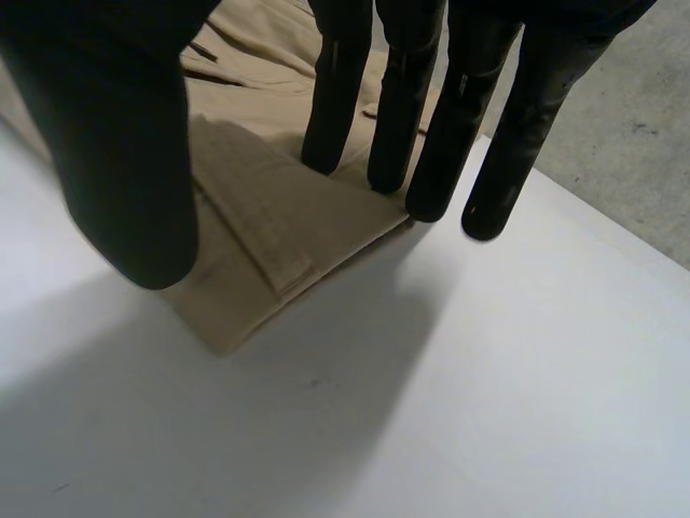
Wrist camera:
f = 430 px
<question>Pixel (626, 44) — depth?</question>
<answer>19.6 inches</answer>
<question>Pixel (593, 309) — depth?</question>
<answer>15.7 inches</answer>
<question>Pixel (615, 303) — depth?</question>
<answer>16.6 inches</answer>
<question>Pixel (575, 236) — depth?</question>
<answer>19.1 inches</answer>
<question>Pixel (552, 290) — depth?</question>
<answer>15.4 inches</answer>
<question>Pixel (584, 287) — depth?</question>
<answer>16.5 inches</answer>
